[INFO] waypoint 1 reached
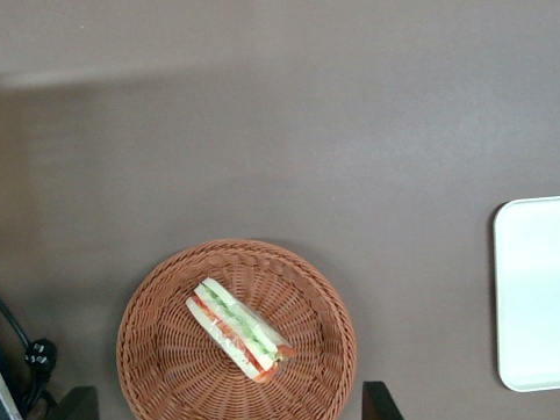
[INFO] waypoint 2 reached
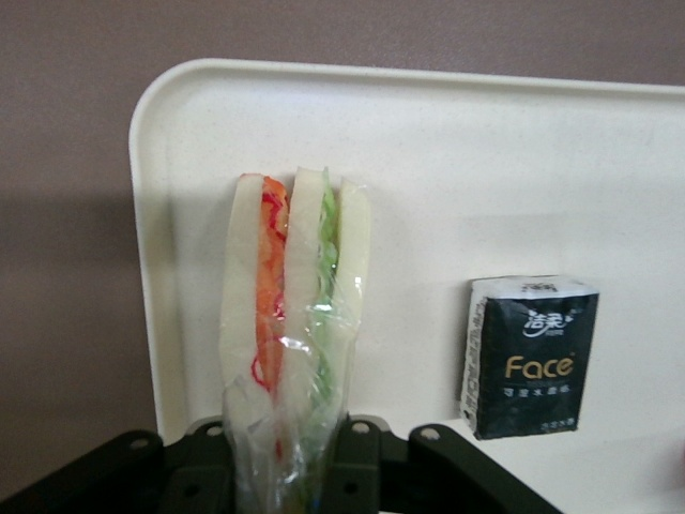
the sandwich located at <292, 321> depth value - 12.5 centimetres.
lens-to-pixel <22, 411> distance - 19.1 centimetres.
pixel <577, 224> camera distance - 20.2 centimetres.
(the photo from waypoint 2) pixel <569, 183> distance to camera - 19.7 centimetres.
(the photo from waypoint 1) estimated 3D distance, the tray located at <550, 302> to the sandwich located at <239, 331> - 42.3 centimetres.
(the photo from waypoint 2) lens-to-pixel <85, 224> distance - 17.7 centimetres.
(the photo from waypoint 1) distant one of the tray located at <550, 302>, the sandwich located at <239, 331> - The tray.
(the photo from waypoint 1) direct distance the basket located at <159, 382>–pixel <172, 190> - 25.1 centimetres.
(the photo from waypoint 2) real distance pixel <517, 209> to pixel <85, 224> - 19.4 centimetres.
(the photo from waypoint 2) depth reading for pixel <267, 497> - 10.5 centimetres.
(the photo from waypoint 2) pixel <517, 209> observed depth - 19.6 centimetres.
